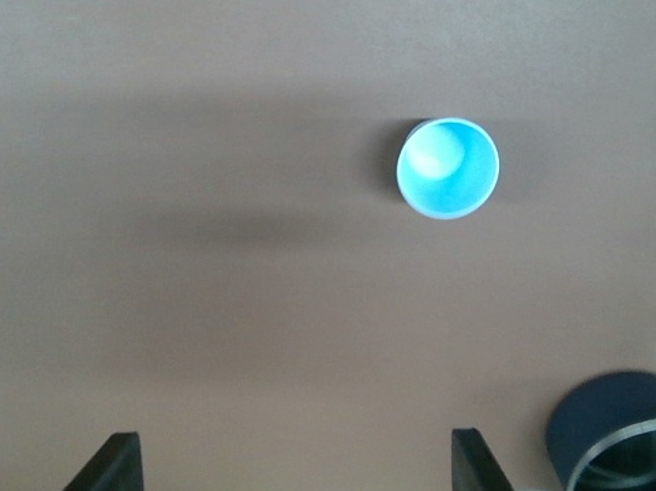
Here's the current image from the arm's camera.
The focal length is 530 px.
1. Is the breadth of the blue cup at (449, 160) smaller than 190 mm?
Yes.
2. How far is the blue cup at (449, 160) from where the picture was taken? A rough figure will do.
19 in.
